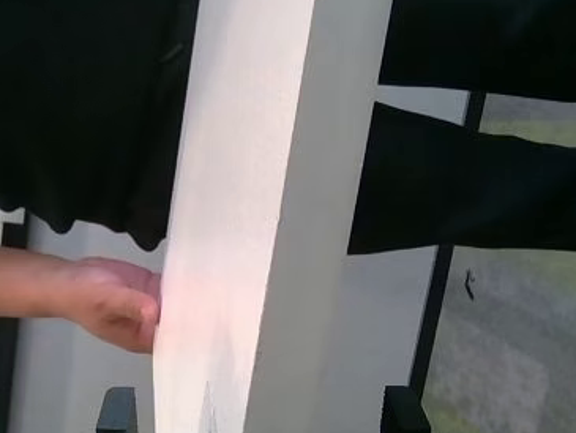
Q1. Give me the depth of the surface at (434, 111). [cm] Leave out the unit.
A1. 155.8

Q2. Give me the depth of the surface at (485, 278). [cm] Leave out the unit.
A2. 142.9

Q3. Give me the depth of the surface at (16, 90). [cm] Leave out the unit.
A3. 53.2

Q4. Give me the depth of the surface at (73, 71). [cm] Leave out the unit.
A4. 54.3

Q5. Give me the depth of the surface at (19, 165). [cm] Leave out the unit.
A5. 57.6

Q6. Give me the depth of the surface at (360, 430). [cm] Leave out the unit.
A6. 160.4

